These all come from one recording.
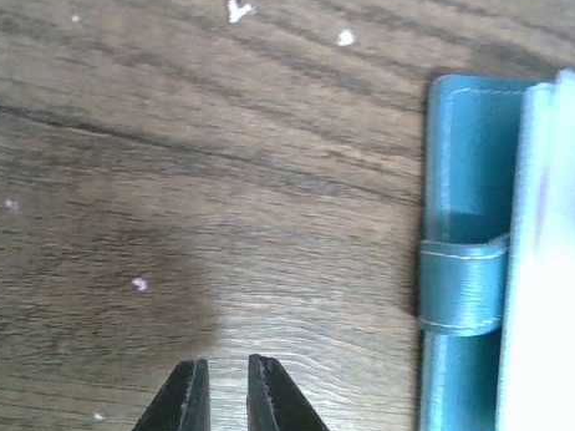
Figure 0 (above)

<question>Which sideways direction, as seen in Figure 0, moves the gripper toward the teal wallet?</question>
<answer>right</answer>
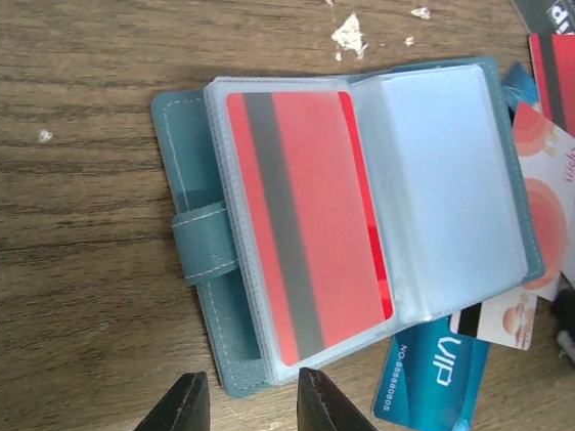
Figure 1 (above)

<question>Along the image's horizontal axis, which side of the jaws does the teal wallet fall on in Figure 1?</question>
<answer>left</answer>
